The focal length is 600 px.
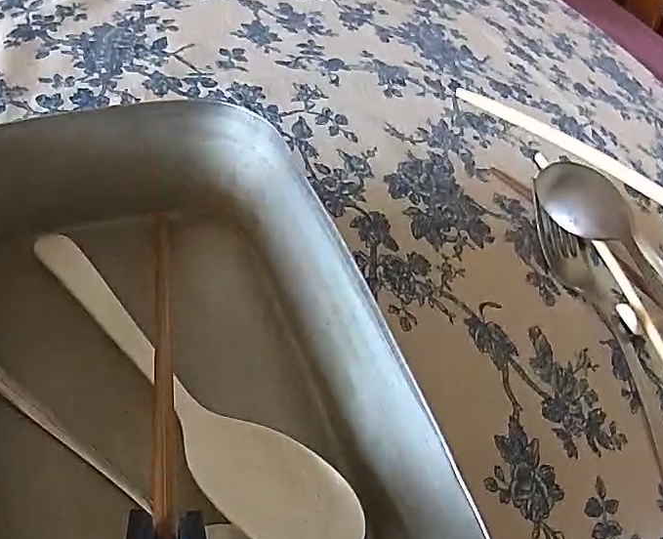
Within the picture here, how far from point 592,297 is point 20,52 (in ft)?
1.115

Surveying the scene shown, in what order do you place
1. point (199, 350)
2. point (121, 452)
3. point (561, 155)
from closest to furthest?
1. point (121, 452)
2. point (199, 350)
3. point (561, 155)

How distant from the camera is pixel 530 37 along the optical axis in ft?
1.693

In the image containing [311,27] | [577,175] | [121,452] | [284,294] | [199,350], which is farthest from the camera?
[311,27]

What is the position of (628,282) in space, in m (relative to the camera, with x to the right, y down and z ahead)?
(0.141, 0.000, 0.260)

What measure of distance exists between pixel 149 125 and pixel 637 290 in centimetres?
24.4

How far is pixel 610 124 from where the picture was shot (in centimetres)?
42.6

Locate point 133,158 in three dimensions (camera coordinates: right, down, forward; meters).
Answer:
(-0.069, -0.041, 0.206)

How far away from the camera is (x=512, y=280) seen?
26.2 cm

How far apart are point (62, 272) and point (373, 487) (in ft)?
0.413

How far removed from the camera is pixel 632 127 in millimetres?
439

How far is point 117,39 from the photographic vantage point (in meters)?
0.342

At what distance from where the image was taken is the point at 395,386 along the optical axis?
5.77 inches

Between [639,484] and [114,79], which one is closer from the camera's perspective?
[639,484]

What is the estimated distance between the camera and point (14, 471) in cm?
14.9

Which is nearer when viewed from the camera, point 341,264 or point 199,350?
point 341,264

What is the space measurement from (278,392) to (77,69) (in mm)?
232

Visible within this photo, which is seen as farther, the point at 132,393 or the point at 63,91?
the point at 63,91

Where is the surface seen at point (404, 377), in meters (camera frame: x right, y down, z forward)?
(0.018, 0.025, 0.142)

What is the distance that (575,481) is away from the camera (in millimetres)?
199

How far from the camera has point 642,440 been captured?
221mm

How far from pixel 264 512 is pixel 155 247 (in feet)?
0.367

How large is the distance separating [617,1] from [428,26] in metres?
1.232
